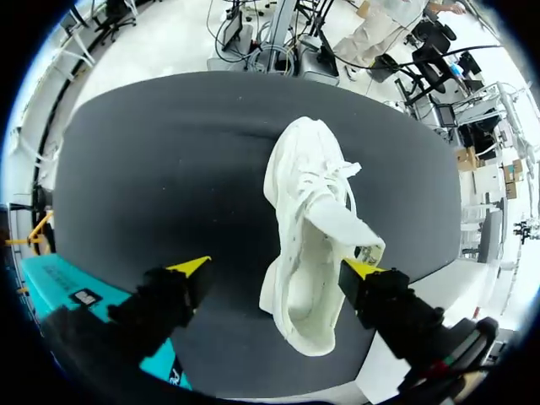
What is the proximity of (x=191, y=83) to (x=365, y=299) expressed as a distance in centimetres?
36.1

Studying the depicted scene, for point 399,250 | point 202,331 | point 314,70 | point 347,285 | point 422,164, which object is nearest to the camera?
point 347,285

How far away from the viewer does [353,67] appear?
115.4cm

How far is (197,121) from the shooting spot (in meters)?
0.24

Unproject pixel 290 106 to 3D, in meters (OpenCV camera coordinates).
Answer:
(0.027, -0.150, 0.263)

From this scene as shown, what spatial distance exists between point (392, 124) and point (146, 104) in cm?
49.5

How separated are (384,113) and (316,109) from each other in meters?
0.17

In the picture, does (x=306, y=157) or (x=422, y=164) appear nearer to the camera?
(x=306, y=157)

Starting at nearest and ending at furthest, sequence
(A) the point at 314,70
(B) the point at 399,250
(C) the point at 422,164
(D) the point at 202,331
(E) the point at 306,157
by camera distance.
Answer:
(E) the point at 306,157 → (D) the point at 202,331 → (B) the point at 399,250 → (C) the point at 422,164 → (A) the point at 314,70

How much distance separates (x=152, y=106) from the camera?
0.23 m

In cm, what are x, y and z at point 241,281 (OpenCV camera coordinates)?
(-4.6, 11.8, 23.0)

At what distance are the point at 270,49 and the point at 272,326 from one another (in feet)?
3.83

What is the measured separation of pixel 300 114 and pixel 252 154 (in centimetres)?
10.6

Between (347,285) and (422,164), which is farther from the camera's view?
(422,164)

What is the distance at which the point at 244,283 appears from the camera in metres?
0.23

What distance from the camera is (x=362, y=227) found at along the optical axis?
97 mm

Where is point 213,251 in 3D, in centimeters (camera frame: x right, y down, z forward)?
(-8.4, 7.4, 22.7)

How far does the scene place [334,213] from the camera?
0.12 metres

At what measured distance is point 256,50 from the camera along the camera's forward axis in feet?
2.38

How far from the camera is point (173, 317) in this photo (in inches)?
2.12

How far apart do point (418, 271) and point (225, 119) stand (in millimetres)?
499

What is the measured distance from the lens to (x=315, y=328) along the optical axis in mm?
147

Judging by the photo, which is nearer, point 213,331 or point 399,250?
point 213,331
